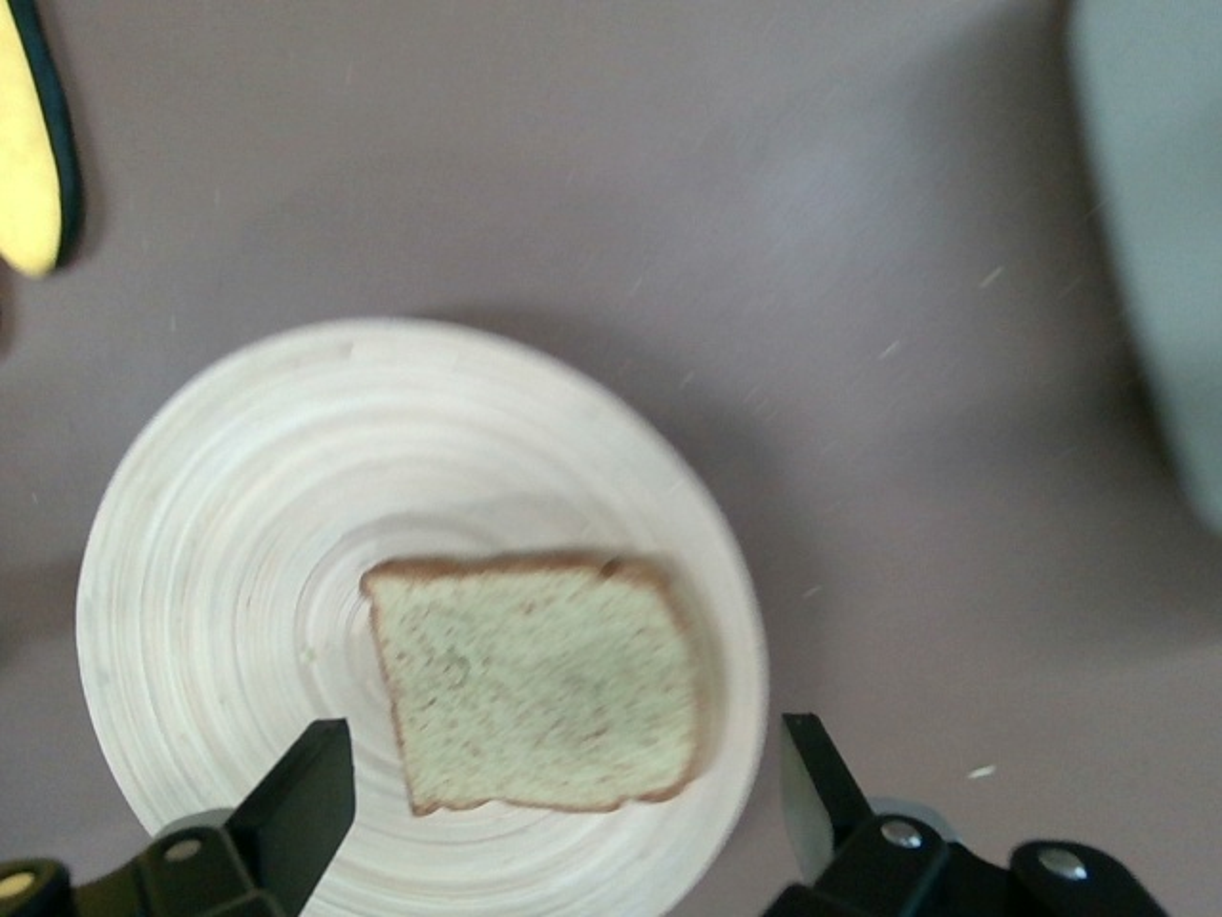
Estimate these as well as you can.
Can you estimate how wide the bread actually is?

137 mm

At what distance from the camera does the bread appear?

311 mm

How far apart are the plate @ (268, 537) and the bread @ (537, 681) in real space, point to point?

140 mm

Range to the plate?

334 mm

